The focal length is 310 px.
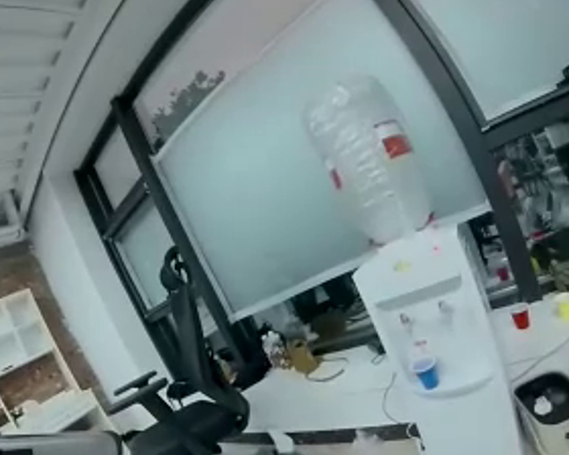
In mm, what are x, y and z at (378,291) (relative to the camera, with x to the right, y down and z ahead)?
(261, 169, 814)

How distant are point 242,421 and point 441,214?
1.277m

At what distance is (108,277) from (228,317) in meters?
1.221

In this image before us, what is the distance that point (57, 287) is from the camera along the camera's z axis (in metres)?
2.710

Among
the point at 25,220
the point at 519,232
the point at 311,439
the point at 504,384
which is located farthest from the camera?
the point at 25,220

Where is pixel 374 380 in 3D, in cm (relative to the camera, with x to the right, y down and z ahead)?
(38.8, 62.4, 114.4)

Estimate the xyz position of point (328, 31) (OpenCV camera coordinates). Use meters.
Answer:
(0.207, -0.941, 1.415)

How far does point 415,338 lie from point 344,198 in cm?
45.7

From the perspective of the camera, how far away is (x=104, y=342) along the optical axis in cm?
235.5

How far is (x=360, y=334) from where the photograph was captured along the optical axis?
153.3cm

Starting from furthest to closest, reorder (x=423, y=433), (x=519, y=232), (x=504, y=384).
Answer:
(x=519, y=232)
(x=423, y=433)
(x=504, y=384)

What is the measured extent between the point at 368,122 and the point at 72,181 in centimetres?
278.4

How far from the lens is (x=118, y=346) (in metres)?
2.220

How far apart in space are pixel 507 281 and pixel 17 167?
12.564 ft

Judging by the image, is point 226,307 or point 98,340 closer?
point 226,307

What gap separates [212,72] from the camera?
1.801m

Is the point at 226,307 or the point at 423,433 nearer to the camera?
the point at 423,433

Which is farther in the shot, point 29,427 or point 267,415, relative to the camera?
point 29,427

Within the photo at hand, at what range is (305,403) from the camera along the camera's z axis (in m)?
1.342

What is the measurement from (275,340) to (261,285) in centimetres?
34.5

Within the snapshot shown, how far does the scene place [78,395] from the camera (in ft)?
7.434

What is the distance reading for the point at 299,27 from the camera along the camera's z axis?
148.0 cm

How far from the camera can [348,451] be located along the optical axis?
1.203 meters
